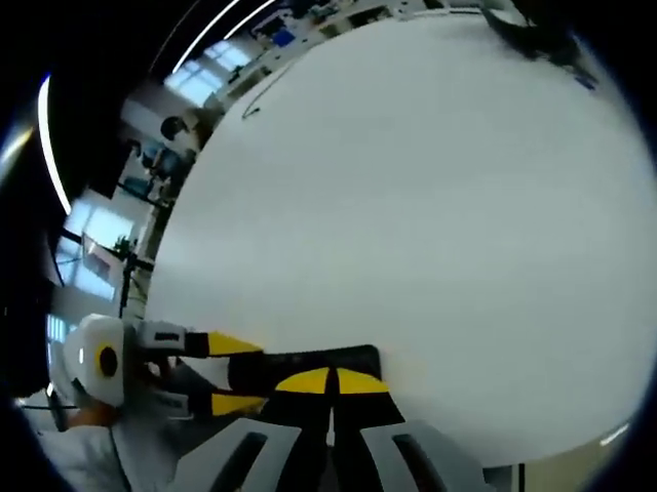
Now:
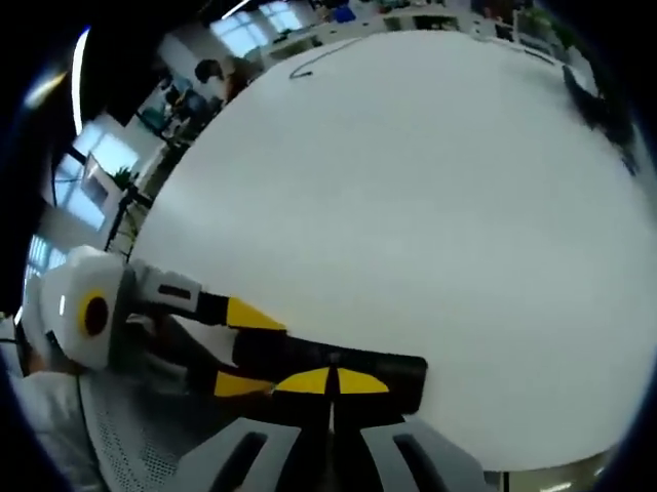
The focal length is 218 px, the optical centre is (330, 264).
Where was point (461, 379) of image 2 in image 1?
[441, 370]
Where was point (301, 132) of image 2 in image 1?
[258, 167]
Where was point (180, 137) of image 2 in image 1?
[165, 197]
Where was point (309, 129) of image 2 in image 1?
[264, 162]
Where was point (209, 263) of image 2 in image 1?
[204, 308]
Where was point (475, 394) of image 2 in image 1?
[462, 382]
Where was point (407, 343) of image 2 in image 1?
[374, 343]
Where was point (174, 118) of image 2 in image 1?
[155, 180]
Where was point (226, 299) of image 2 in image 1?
[205, 335]
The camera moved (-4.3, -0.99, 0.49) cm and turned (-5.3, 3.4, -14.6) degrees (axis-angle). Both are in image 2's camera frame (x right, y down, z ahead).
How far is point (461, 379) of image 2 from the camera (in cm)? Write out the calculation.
Same point in image 1: (441, 370)
Lens distortion: too large to triangulate
Depth: about 10.7 cm
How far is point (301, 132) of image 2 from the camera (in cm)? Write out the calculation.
Same point in image 1: (258, 167)
Lens distortion: too large to triangulate
Depth: about 28.0 cm
